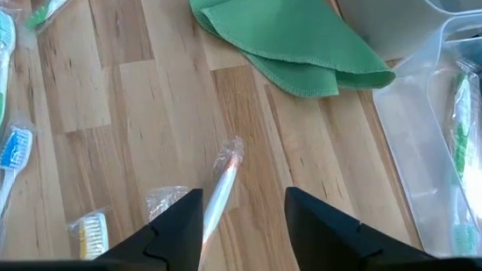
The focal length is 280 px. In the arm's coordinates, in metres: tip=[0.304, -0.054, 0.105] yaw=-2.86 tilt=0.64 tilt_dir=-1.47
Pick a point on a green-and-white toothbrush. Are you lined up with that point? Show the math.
Green-and-white toothbrush: pixel (52, 5)
Going straight down, the gripper lands at: (216, 211)
Offset right in the picture ≈ -0.139 m
Offset up in the picture ≈ 0.161 m
Picture right, in the arm's axes = (cos(yaw), sin(yaw)) = (cos(-2.86), sin(-2.86)) = (-0.961, -0.278)
Picture up, in the arm's axes = (-sin(yaw), cos(yaw)) = (0.278, -0.961)
Move = offset right * picture right + offset up * picture up = -0.139 * (-0.961, -0.278) + 0.161 * (0.278, -0.961) = (0.178, -0.116) m
New position = tip + move = (0.304, -0.054) + (0.178, -0.116) = (0.482, -0.170) m
Length of the move = sqrt(0.178^2 + (-0.116)^2) = 0.212 m
Lined up (within 0.02 m)? 0.212 >= 0.02, so no
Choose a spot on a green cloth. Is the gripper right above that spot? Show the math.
Green cloth: pixel (285, 29)
Going straight down, the gripper lands at: (216, 211)
Offset right in the picture ≈ 0.059 m
Offset up in the picture ≈ 0.161 m
Picture right, in the arm's axes = (cos(yaw), sin(yaw)) = (cos(-2.86), sin(-2.86)) = (-0.961, -0.278)
Picture up, in the arm's axes = (-sin(yaw), cos(yaw)) = (0.278, -0.961)
Move = offset right * picture right + offset up * picture up = 0.059 * (-0.961, -0.278) + 0.161 * (0.278, -0.961) = (-0.012, -0.171) m
New position = tip + move = (0.304, -0.054) + (-0.012, -0.171) = (0.292, -0.225) m
Length of the move = sqrt((-0.012)^2 + (-0.171)^2) = 0.171 m
Lined up (within 0.02 m)? 0.171 >= 0.02, so no
